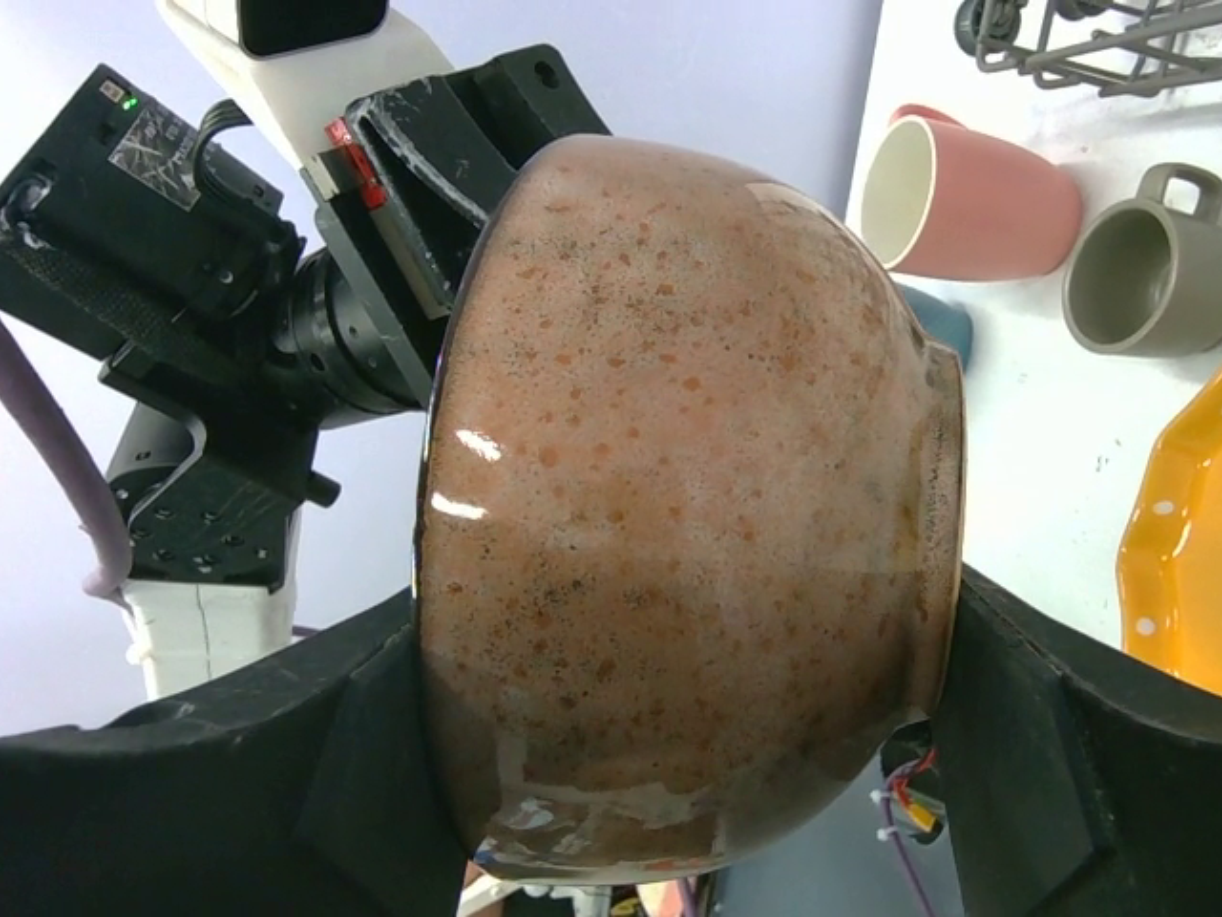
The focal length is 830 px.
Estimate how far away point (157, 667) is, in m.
0.34
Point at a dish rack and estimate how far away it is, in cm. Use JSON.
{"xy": [1184, 42], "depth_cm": 39.6}
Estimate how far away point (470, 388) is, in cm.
9.7
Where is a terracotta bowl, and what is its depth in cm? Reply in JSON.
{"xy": [688, 530], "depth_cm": 9.7}
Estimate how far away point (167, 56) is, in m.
0.58
